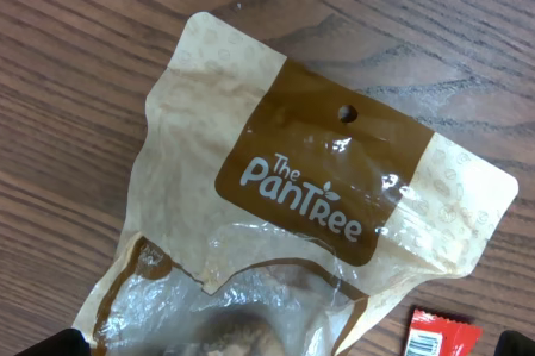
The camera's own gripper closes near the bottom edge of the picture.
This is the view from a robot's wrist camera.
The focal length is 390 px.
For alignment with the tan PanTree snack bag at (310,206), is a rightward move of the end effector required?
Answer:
Yes.
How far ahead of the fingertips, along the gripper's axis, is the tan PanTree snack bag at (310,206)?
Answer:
Approx. 7 cm.
